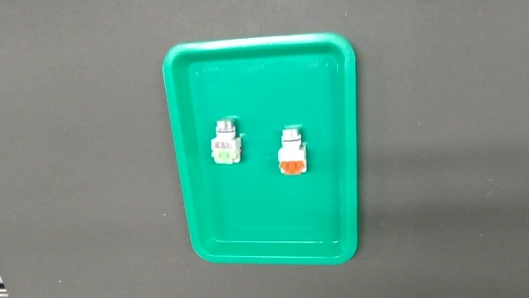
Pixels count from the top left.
width of the green tray at (252, 213)? (in millimeters) Digits only.
265
Depth to the green tray at (252, 213), please. (in millimeters) Digits only.
579
